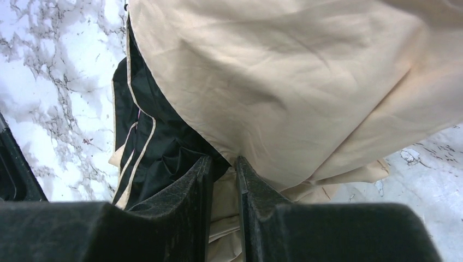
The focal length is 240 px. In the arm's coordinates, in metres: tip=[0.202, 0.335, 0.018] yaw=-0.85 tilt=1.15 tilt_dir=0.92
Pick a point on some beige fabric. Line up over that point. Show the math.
Beige fabric: at (310, 83)
Where the gripper would land: (224, 162)
Offset right in the picture: about 0.061 m
Offset up in the picture: about 0.016 m
Picture right, in the arm's axes = (cos(yaw), sin(yaw)) = (cos(-0.85), sin(-0.85)) = (0.660, -0.751)
Picture up, in the arm's axes = (-sin(yaw), cos(yaw)) = (0.751, 0.660)
Move = offset right * picture right + offset up * picture up = 0.061 * (0.660, -0.751) + 0.016 * (0.751, 0.660) = (0.052, -0.035) m
Goal = tip + move = (0.202, 0.335) + (0.052, -0.035) = (0.254, 0.300) m
Length of the move = sqrt(0.052^2 + (-0.035)^2) = 0.063 m
Lined up before the move (within 0.02 m)? 0.063 >= 0.02, so no
